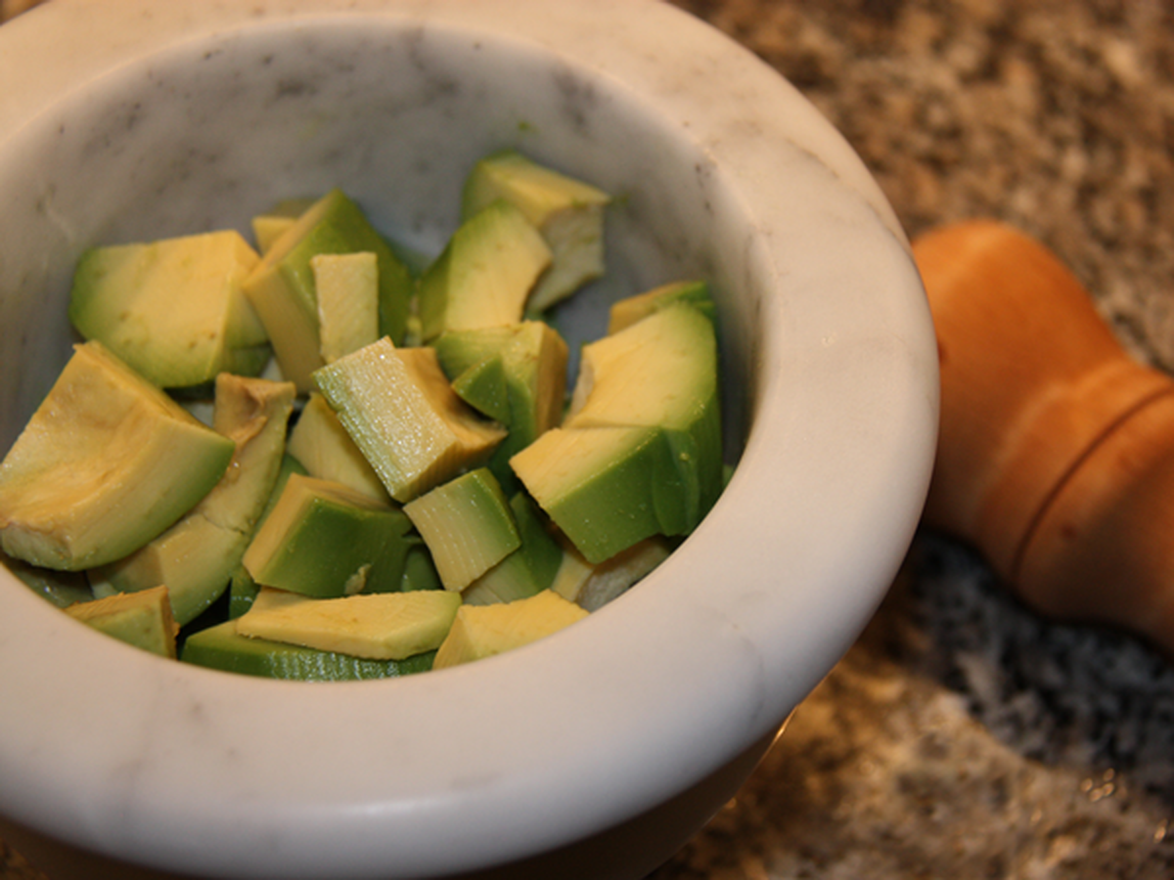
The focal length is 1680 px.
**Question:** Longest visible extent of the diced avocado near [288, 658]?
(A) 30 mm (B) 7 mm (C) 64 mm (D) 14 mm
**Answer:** A

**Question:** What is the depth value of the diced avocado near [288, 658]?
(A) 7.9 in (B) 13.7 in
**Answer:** A

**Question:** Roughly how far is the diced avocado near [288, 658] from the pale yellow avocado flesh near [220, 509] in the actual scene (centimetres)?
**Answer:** 2.8 cm.

